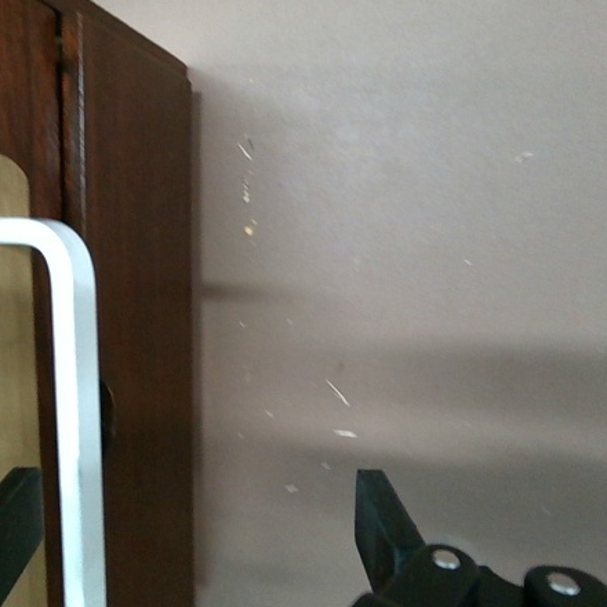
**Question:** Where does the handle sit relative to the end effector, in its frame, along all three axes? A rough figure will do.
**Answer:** 4 cm to the left; 7 cm up; 0 cm back

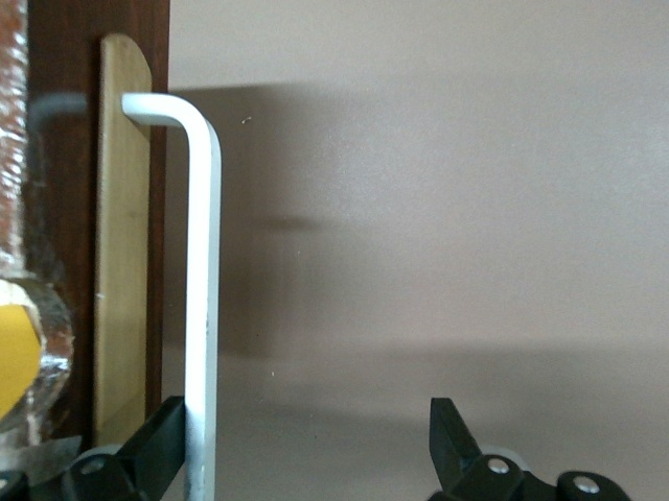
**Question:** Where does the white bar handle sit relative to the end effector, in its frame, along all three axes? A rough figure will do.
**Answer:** 6 cm to the left; 12 cm up; 1 cm back

